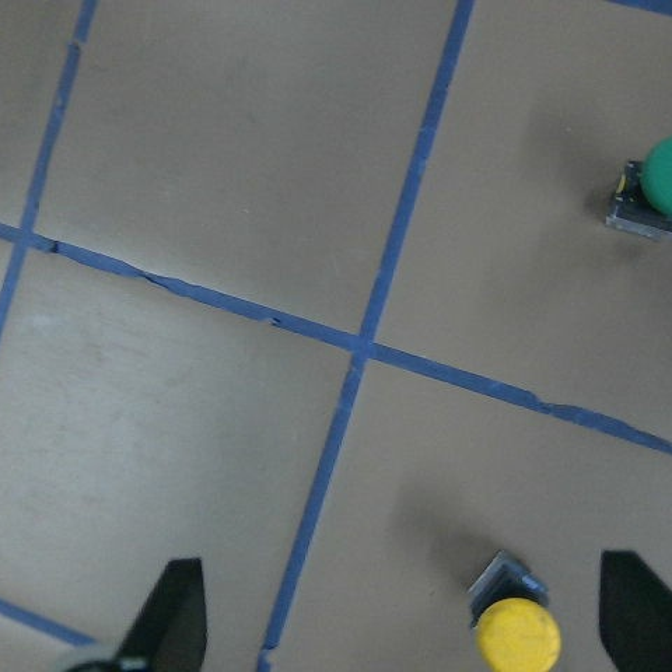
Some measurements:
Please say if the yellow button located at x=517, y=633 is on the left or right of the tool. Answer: Pretty sure it's right.
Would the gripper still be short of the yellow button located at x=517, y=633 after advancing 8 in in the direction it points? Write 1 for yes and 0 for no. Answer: 0
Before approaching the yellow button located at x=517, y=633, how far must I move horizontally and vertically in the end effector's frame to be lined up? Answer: It's 2.6 in to the right and 3.7 in down.
